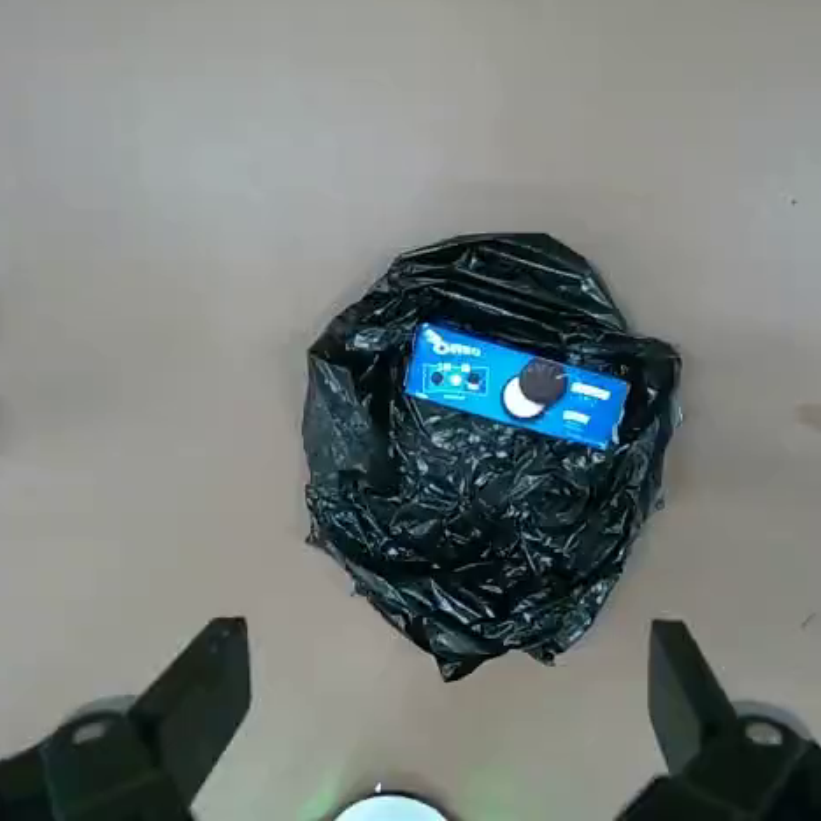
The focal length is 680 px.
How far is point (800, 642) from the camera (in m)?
0.673
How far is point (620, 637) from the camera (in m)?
0.676
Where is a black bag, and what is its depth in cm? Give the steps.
Location: (488, 532)
Endpoints: (354, 580), (620, 314)
Apparent span = sqrt((620 - 354)^2 + (580 - 314)^2) = 376 px
Physical span: about 32.9 cm
Distance from the camera = focal length * physical span / apparent span = 680 * 32.9 / 376 = 59.5 cm
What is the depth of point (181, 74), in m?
0.565
